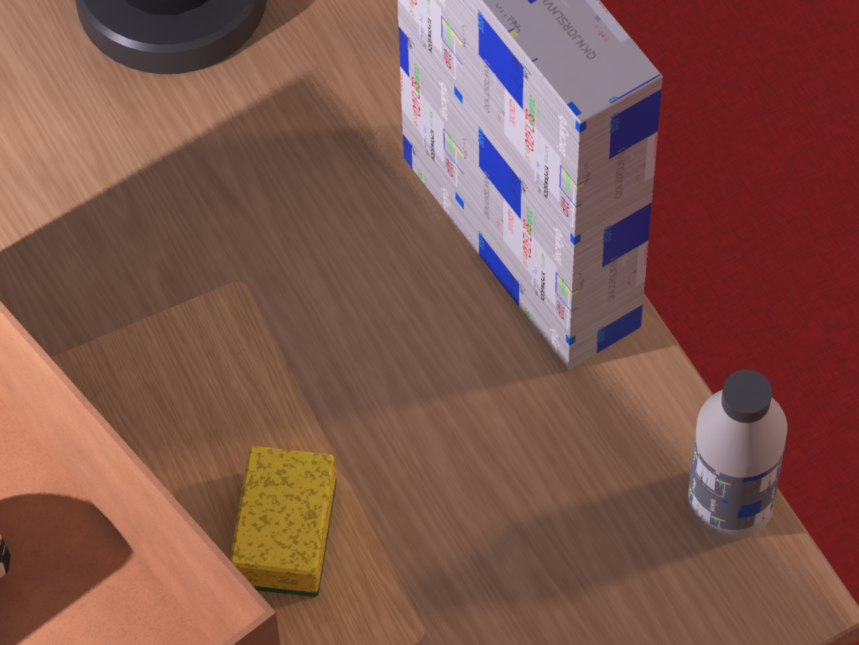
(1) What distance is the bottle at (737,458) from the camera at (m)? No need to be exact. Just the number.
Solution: 2.0
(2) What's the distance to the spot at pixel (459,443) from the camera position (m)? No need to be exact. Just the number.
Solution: 2.2
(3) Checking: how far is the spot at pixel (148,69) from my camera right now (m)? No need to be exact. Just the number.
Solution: 2.3
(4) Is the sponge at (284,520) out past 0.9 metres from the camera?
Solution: Yes.
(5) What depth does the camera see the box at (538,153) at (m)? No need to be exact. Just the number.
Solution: 2.0
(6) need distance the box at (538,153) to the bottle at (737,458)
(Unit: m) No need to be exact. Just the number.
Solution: 0.2
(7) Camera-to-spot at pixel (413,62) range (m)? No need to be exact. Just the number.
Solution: 2.1
